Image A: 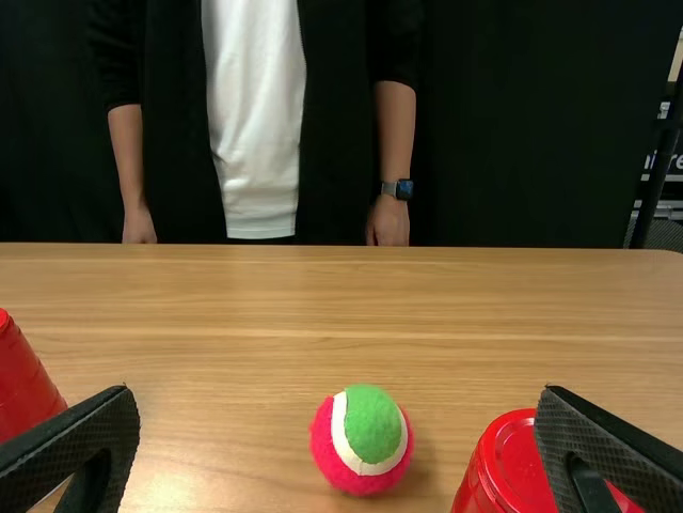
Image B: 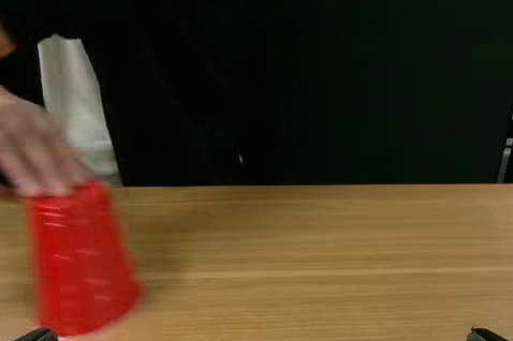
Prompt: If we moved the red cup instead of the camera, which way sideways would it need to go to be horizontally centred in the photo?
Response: Right

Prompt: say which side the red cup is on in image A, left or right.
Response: Left

